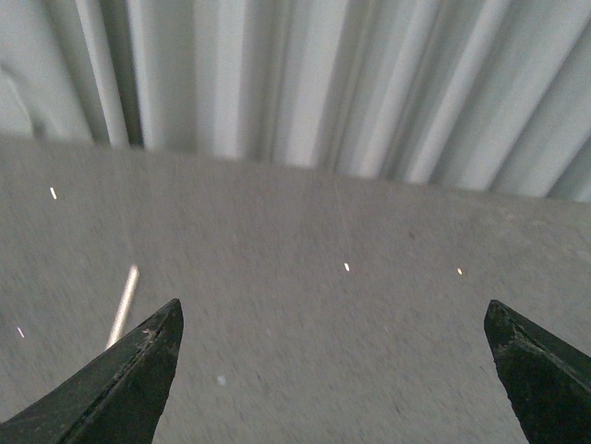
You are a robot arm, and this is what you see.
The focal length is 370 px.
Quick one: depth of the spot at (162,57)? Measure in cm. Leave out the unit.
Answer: 54
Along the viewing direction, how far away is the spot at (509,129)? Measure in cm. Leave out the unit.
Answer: 62
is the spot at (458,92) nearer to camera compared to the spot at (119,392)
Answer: no
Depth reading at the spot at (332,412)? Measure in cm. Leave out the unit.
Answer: 33
